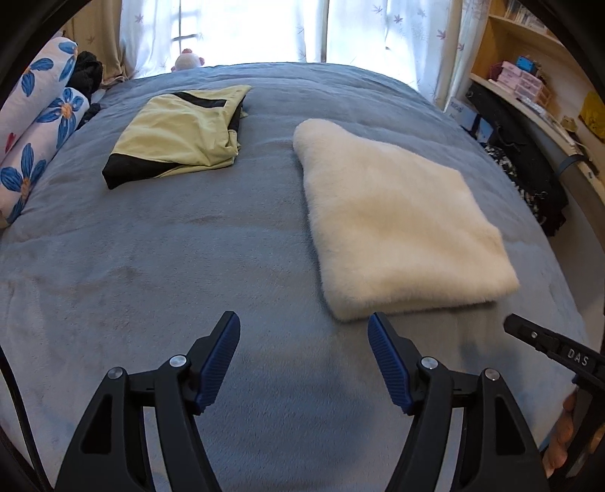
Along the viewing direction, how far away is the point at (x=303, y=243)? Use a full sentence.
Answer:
In camera coordinates, the point at (x=303, y=243) has a depth of 275 millimeters.
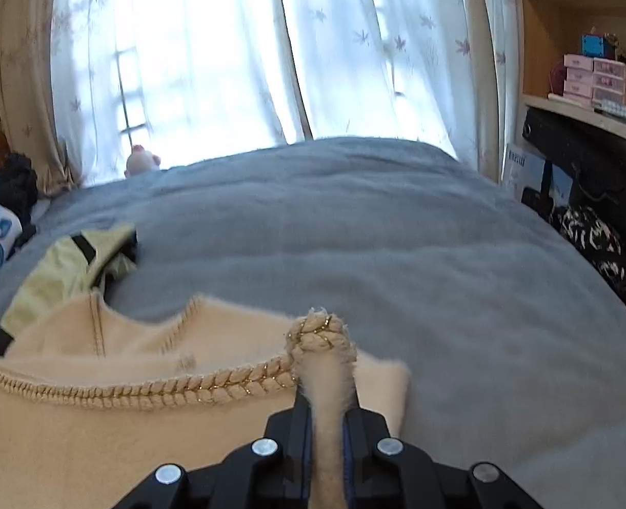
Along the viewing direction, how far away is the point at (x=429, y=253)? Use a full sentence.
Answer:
In camera coordinates, the point at (x=429, y=253) has a depth of 457 millimeters.
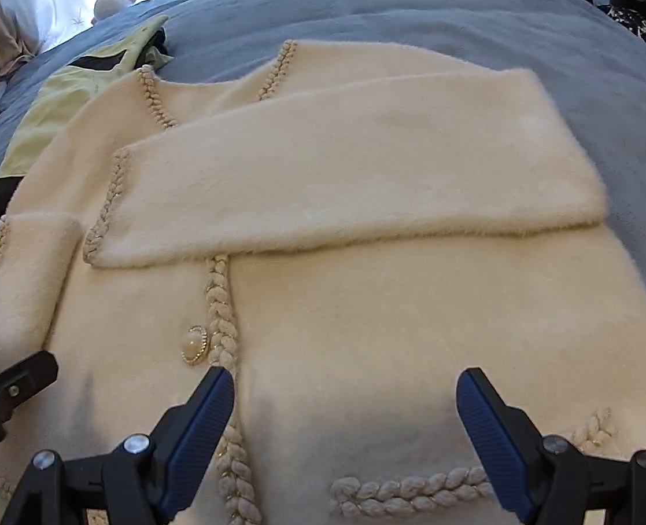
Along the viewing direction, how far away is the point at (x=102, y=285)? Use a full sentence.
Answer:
In camera coordinates, the point at (x=102, y=285) has a depth of 219 millimeters.
